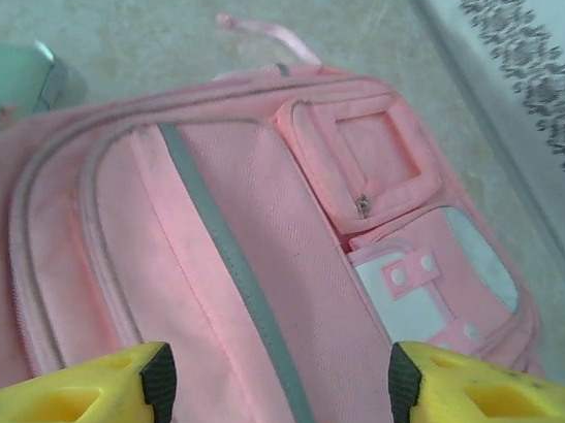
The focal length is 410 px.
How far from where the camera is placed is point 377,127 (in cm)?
38.2

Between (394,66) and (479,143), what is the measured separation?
151mm

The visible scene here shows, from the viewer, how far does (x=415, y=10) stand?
0.62 metres

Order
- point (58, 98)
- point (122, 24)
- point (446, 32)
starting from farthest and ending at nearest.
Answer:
point (446, 32) → point (122, 24) → point (58, 98)

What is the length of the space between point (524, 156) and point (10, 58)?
1.888 ft

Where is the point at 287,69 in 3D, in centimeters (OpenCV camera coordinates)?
(0.4, -12.5, 35.7)

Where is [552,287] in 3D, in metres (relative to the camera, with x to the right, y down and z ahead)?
(0.292, 0.082, 0.437)

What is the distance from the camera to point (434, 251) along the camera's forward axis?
0.32 metres

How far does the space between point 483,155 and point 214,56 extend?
350 millimetres

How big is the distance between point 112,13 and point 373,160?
34.9 cm

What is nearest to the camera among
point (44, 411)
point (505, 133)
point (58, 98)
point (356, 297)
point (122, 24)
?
point (44, 411)

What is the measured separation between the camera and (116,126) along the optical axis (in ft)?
0.91

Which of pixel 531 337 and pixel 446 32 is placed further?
pixel 446 32

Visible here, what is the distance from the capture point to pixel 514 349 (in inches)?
11.48

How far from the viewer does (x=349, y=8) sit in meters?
0.57

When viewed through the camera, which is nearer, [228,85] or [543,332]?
[228,85]

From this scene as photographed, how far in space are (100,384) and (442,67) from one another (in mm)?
603

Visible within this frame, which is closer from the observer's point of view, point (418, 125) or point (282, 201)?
point (282, 201)

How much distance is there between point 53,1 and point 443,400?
0.55 metres

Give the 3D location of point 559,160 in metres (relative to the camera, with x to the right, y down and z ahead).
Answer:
(0.327, -0.061, 0.477)

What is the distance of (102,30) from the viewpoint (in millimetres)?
449

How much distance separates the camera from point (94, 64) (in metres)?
0.42

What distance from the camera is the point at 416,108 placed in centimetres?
51.3
